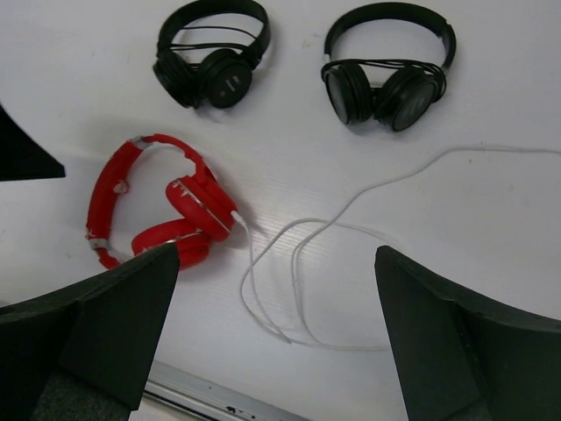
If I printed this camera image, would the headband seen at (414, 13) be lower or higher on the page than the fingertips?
higher
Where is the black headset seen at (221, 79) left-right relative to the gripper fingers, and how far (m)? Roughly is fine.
left by 0.08 meters
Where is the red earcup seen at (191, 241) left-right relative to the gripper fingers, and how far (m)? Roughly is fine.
left by 0.10 meters
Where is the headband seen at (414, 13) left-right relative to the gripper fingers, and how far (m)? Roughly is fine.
right by 0.16 meters
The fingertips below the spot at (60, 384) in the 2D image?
no
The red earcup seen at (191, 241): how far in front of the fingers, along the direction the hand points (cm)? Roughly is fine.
13 centimeters
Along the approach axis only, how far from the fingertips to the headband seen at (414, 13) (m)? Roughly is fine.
0.37 meters
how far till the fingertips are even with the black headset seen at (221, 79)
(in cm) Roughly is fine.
30 centimeters
